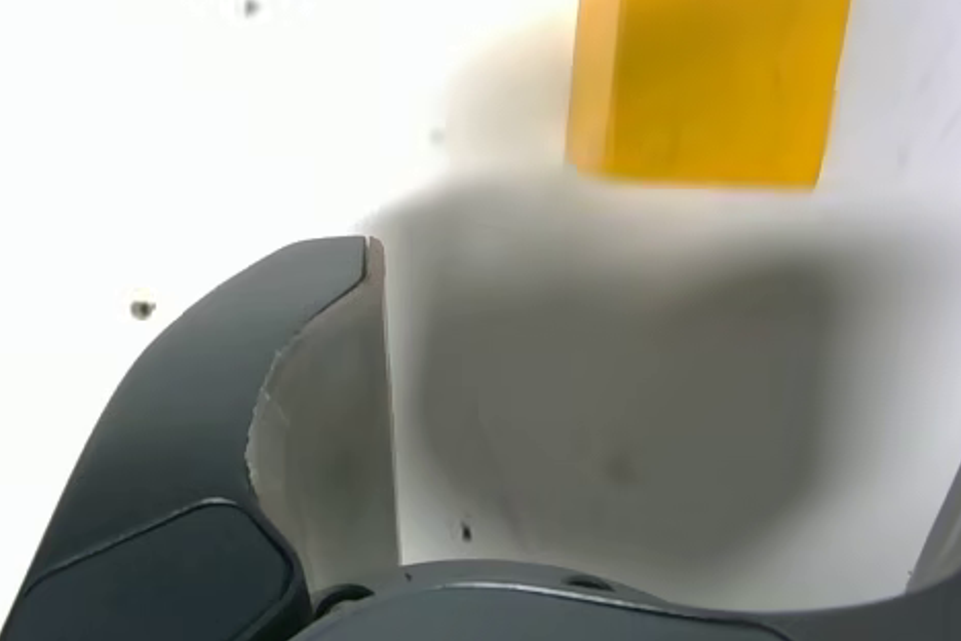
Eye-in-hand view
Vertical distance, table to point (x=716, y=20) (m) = 0.036
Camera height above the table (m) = 0.191
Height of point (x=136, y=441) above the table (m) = 0.114
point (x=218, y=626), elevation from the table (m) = 0.134
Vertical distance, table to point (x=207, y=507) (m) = 0.123
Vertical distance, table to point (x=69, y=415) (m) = 0.000
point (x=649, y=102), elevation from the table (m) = 0.036
